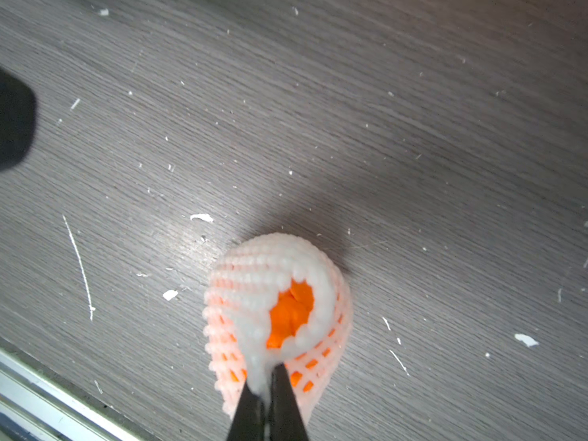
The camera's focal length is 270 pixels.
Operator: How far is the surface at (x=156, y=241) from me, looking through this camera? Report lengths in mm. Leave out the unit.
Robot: 178
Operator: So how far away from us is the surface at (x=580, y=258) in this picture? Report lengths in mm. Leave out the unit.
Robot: 159
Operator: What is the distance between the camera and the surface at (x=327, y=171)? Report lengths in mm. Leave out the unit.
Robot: 161
